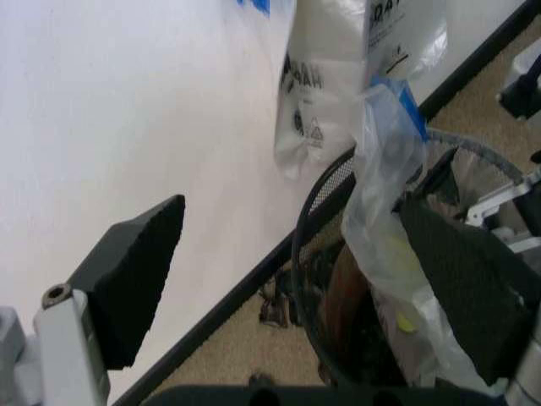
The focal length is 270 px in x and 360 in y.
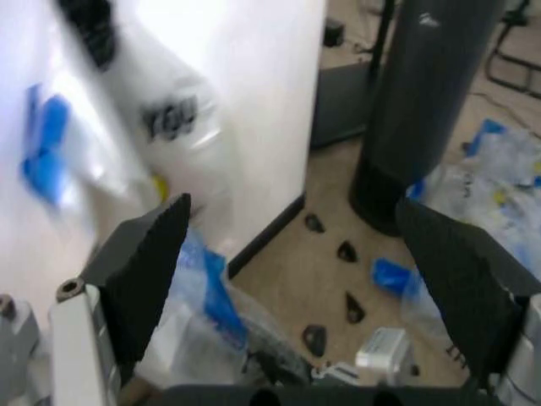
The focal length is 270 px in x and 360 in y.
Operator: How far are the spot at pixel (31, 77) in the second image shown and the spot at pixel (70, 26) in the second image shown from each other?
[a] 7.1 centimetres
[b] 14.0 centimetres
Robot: a
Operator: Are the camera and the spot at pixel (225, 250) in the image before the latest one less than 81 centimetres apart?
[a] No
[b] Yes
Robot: b
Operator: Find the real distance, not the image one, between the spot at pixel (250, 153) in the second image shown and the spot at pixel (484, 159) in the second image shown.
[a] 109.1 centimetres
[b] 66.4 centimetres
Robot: b
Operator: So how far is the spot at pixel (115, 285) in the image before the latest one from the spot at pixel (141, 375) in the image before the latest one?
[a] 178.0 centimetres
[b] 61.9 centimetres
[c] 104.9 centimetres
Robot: b
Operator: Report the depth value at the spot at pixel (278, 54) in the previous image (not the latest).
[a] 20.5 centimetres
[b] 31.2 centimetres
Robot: b
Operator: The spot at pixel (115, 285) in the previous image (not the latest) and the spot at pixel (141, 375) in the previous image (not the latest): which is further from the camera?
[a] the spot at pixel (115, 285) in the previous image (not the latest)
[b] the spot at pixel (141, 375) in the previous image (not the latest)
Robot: b
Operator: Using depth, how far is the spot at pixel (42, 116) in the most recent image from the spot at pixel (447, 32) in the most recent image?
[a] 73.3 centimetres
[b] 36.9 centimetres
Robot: a
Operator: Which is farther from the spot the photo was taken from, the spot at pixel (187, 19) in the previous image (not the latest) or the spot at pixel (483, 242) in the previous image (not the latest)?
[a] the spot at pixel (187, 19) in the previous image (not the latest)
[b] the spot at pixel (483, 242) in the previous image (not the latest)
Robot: a
